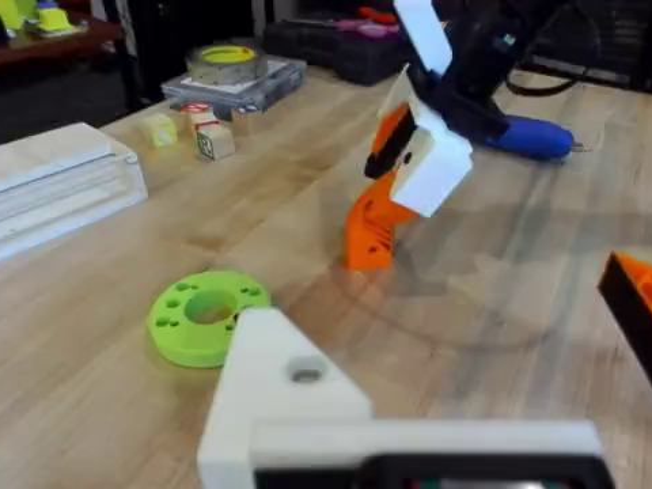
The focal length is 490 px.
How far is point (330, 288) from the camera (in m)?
0.421
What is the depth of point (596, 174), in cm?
60.4
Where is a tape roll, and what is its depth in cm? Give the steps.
Location: (223, 63)
Edges: (188, 65), (265, 65)
Apparent size = 265 - 188 = 77 px
Actual size ≈ 10.7 cm
Distance = focal length · actual size / apparent size = 490 · 10.7 / 77 = 68.1 cm
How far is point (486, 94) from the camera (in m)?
0.345
